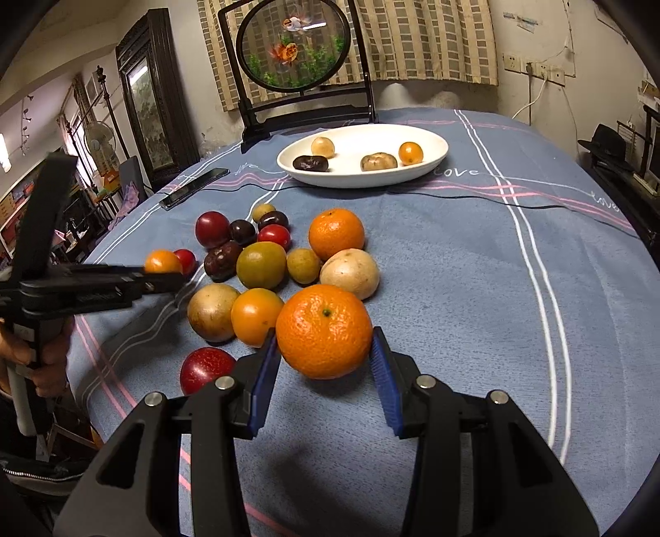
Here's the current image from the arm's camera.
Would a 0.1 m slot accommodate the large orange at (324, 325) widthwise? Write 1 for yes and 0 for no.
1
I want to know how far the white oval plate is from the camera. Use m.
From the look of it, the white oval plate is 0.419 m from the camera.
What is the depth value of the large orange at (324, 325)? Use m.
Seen from the camera, the large orange at (324, 325) lies at a depth of 0.102 m.
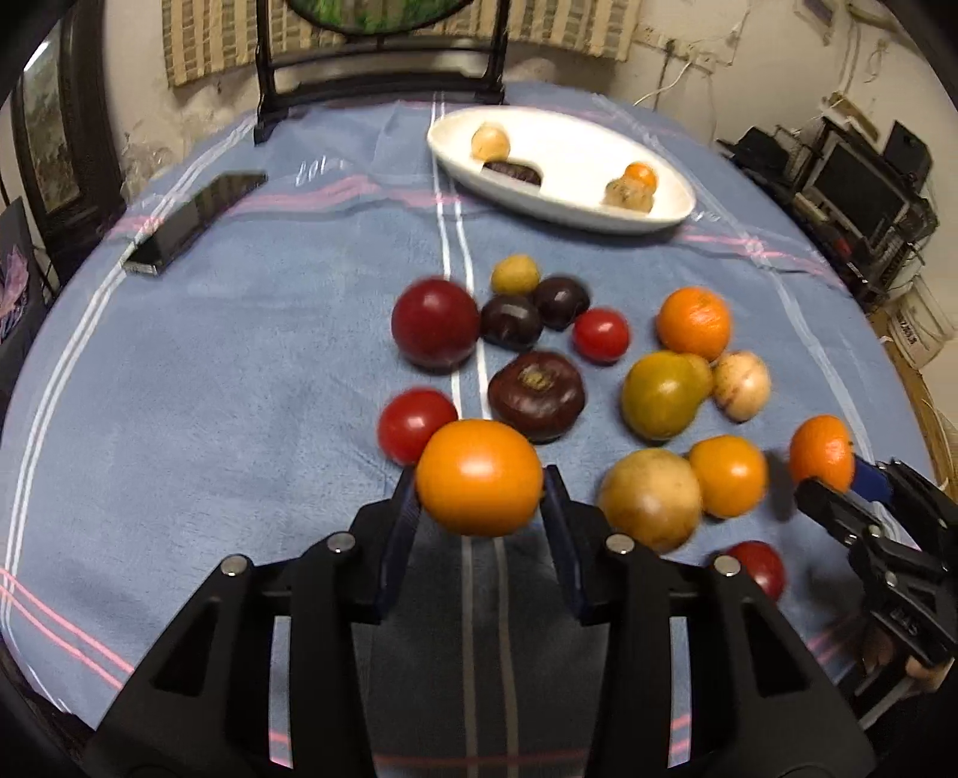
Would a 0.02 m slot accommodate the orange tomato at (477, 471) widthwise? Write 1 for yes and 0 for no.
0
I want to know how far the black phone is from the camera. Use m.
From the look of it, the black phone is 0.229 m from the camera.
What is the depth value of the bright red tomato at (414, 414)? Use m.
Seen from the camera, the bright red tomato at (414, 414) lies at a depth of 0.130 m.
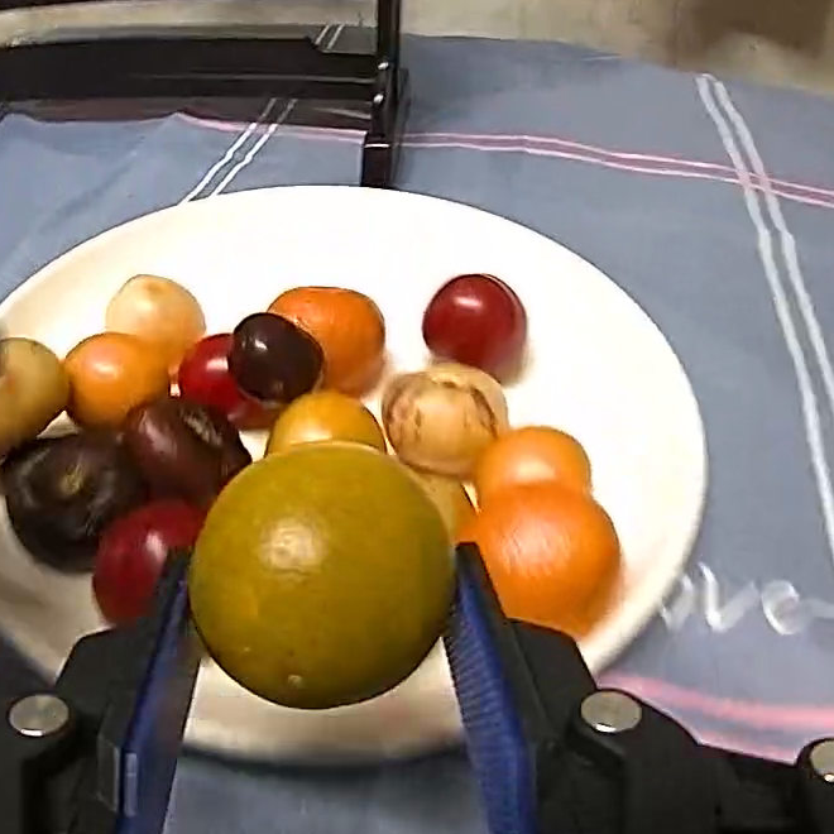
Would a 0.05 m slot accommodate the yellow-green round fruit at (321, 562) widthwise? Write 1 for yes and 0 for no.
1
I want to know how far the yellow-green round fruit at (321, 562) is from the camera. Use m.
From the look of it, the yellow-green round fruit at (321, 562) is 0.099 m from the camera.
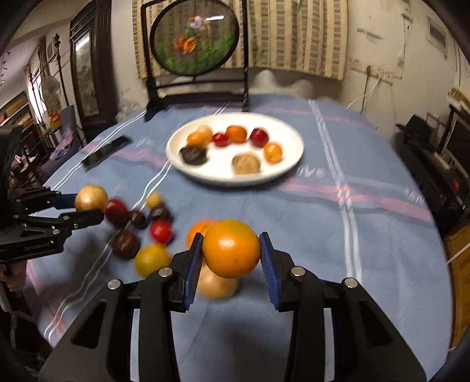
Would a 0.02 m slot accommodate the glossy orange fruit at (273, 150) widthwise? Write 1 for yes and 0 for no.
0
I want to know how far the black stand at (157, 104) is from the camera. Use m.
From the look of it, the black stand at (157, 104) is 0.567 m from the camera.
